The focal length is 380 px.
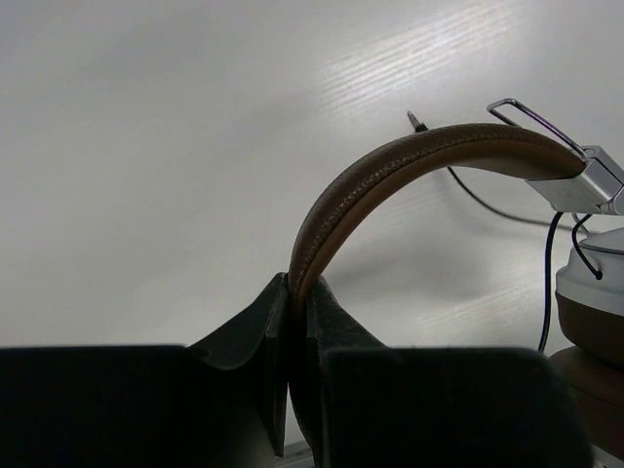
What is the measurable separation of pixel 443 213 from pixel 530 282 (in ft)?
0.290

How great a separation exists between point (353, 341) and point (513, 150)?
9.1 centimetres

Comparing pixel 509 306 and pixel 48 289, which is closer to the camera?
pixel 509 306

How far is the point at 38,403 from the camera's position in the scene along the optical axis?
0.105 ft

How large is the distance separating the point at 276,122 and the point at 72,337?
0.846 feet

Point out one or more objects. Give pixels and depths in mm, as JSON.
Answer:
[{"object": "silver ear cup", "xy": [595, 283], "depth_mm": 153}, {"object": "brown headband", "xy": [391, 166], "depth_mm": 119}]

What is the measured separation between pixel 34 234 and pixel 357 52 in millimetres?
310

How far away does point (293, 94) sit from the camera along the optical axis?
0.981ft

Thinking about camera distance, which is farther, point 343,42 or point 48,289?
point 48,289

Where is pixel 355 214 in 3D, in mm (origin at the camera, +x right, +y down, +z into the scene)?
(13, -8, 118)

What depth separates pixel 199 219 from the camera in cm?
31.4

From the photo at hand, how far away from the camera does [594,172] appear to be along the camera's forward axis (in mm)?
137

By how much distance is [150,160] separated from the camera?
31.3 cm

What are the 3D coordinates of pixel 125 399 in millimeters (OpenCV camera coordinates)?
(-16, 13, 32)

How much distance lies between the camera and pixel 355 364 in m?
0.034

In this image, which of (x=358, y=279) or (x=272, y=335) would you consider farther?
(x=358, y=279)

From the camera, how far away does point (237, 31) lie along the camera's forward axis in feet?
0.977

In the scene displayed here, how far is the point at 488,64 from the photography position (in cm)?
28.6
